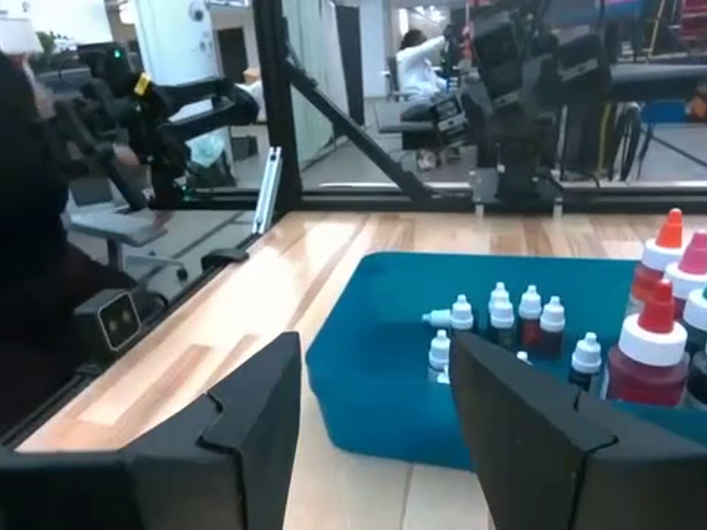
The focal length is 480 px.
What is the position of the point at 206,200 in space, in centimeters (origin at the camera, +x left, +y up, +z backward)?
(27.2, 11.9, -87.4)

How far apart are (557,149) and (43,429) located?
2.311 feet

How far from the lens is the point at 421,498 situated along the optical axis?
0.276m

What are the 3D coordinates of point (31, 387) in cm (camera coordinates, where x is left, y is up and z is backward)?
(27.6, -10.6, -39.3)

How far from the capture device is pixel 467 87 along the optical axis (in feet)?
1.798

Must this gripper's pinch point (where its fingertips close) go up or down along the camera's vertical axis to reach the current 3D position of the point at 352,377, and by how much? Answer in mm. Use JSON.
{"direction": "down", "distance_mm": 47}

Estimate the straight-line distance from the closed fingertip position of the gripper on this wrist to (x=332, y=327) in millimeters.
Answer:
234

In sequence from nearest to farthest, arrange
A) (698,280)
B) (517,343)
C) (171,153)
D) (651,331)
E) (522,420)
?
(522,420) → (651,331) → (698,280) → (517,343) → (171,153)

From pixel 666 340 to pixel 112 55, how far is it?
0.816 meters

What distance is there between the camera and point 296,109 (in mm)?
792

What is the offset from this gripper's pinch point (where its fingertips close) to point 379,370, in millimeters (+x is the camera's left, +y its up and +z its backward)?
(-15, -66, -280)

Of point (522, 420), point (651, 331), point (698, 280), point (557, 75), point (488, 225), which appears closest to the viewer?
point (522, 420)

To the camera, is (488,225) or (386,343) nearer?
(386,343)

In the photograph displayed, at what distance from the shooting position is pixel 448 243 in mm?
631

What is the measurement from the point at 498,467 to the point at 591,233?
622 mm

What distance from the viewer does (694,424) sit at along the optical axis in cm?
23.8

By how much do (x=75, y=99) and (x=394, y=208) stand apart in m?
0.487

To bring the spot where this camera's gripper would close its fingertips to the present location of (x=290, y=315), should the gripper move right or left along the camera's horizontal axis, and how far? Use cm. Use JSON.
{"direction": "left", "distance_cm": 6.9}

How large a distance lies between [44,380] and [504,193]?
2.027 feet

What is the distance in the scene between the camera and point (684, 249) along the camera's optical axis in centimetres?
30.6

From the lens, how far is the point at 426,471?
0.294 metres

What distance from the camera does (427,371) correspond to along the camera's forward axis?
0.377 meters

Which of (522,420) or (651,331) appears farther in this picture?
(651,331)

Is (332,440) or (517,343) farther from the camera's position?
(517,343)

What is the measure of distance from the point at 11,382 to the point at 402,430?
34.4 cm

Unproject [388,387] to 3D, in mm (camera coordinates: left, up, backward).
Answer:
(-19, -70, -275)

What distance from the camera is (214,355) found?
1.402 feet
